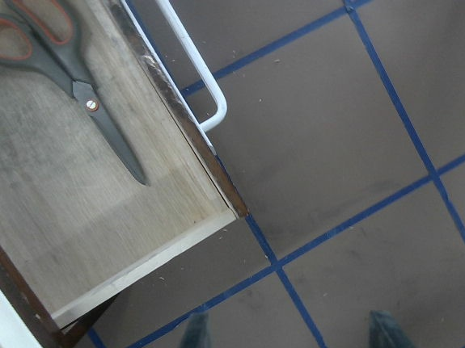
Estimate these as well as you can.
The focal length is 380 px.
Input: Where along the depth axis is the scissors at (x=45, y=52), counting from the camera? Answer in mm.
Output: About 309 mm.
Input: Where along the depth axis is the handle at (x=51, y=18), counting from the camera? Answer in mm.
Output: About 318 mm.
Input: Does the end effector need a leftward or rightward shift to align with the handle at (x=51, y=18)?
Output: Should be left.
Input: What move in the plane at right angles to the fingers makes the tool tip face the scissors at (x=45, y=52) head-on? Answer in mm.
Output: You'd go 191 mm left and 160 mm up.
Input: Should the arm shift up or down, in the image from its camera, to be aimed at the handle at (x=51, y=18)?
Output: Head up to aim at the handle at (x=51, y=18).
